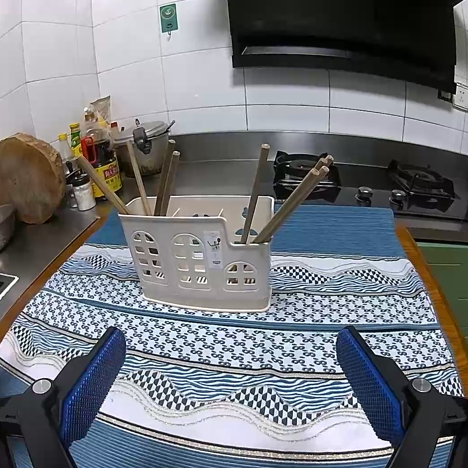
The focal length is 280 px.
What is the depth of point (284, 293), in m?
0.398
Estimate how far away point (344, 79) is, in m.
0.832
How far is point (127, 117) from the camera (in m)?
1.064
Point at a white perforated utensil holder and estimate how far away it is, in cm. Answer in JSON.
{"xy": [188, 261], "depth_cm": 34.0}
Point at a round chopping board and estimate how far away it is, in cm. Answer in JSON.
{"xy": [22, 168], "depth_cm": 63.2}
